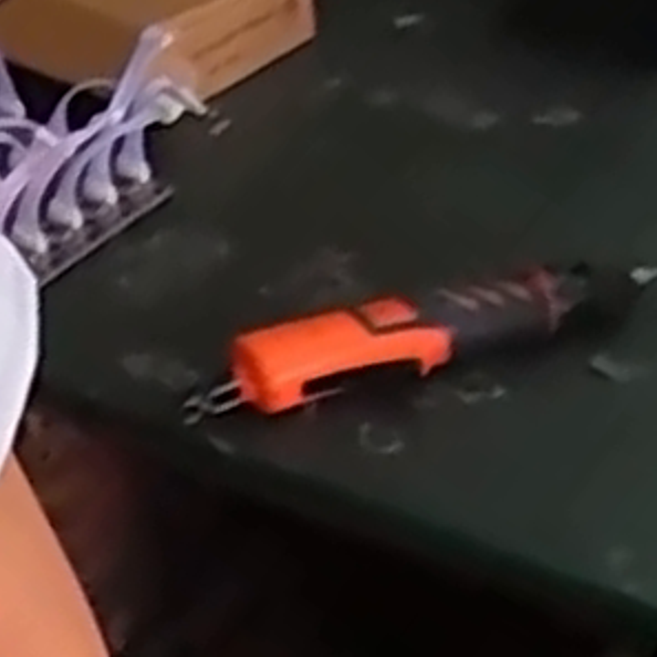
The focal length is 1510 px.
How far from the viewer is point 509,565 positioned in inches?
28.23

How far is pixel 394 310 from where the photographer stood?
80.2 cm

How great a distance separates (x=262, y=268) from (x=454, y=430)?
209mm

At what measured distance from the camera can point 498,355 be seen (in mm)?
827

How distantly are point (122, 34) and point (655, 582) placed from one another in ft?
1.953

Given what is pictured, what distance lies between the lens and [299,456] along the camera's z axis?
78.1 centimetres

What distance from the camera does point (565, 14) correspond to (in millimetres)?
1161

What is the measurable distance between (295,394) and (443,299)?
96 millimetres

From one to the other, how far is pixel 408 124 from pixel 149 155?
0.179 m

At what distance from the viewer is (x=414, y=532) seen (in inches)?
29.65

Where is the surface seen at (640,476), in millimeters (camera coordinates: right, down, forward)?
(155, 74, 747)

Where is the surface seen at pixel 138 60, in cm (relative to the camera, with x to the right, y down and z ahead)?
(-12.0, -16.7, 96.7)

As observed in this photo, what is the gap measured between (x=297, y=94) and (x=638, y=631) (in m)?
0.502

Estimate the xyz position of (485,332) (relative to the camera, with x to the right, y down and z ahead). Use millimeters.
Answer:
(85, 3, 820)

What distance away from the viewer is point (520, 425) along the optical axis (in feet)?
2.607

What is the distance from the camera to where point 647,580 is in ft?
2.231

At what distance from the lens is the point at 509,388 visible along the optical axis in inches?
32.34
